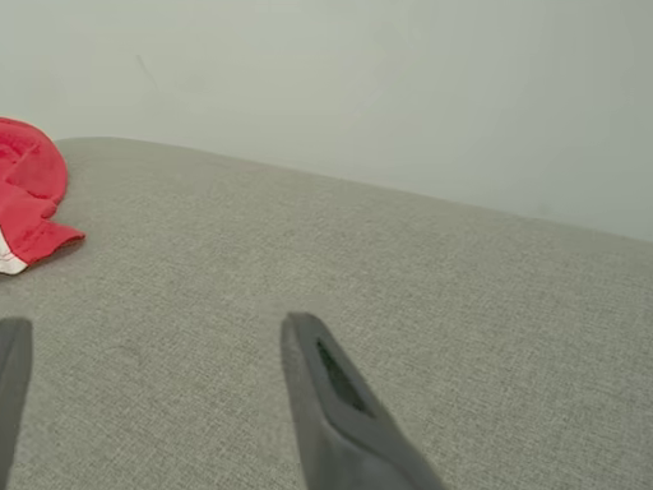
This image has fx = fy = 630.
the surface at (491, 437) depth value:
247 millimeters
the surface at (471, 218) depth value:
420 millimeters
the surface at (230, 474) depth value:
225 millimeters
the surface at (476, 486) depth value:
226 millimeters
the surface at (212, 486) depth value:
220 millimeters
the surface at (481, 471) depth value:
233 millimeters
